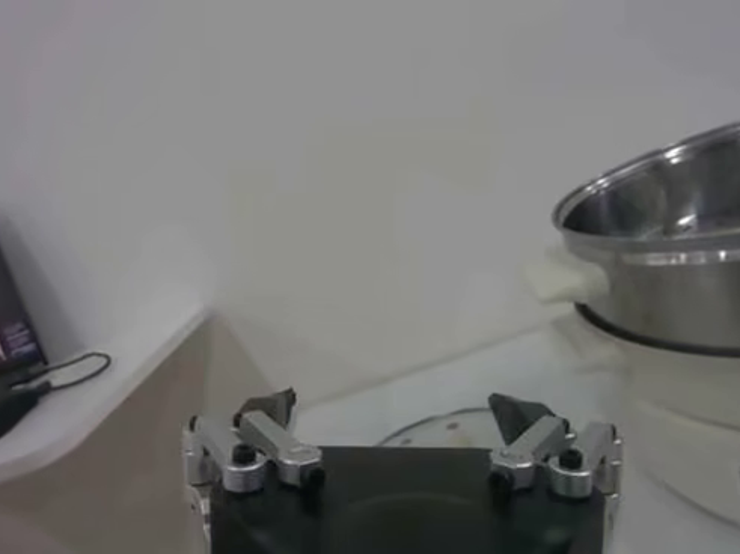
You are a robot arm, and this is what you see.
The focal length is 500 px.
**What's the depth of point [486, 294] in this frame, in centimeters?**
70.4

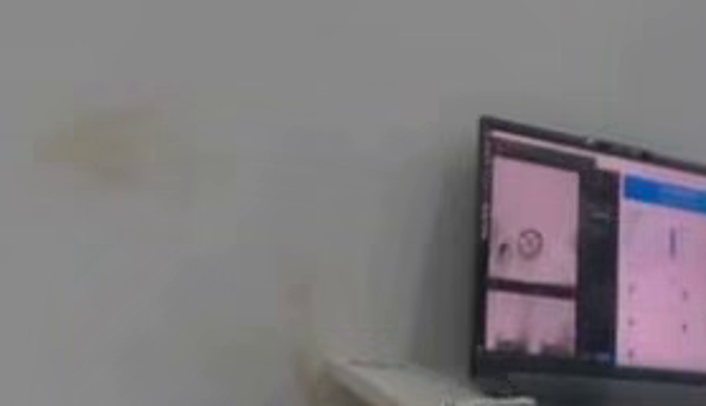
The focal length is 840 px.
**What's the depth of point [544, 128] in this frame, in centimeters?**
89.5

